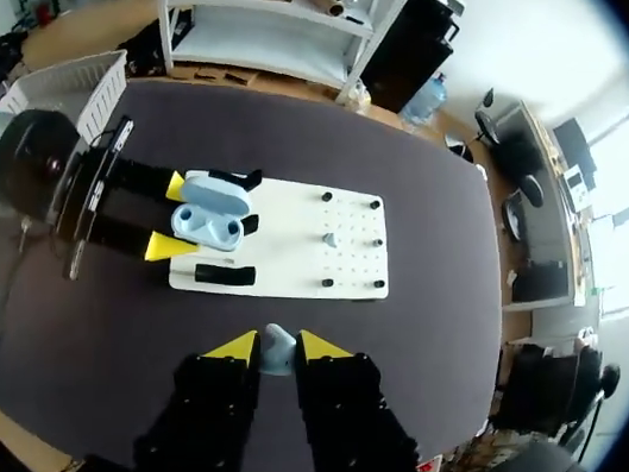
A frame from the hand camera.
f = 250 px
- Need depth of the board at (353, 264) from the camera.
- Approximately 34.7 cm
- What is the direct line distance between the held case at (208, 221) and point (314, 323)?
- Approximately 21.4 cm
- Which is further into the scene, the held case at (208, 221) or point (345, 203)?
- Point (345, 203)
- What's the range from the camera to point (251, 263)?
- Approximately 30.1 cm
- If you stretched a string from point (345, 203) straight to the board at (353, 264), how long would it be?
- Approximately 9.0 cm
